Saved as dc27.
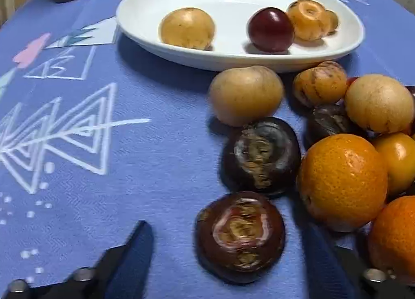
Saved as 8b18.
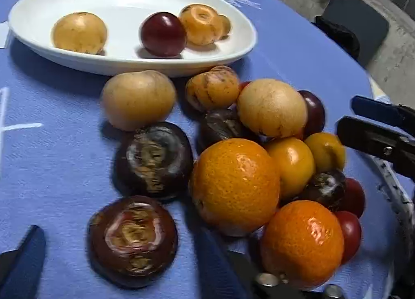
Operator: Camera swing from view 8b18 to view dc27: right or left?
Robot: left
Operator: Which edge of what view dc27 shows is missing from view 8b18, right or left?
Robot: left
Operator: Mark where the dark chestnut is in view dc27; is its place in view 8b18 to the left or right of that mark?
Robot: left
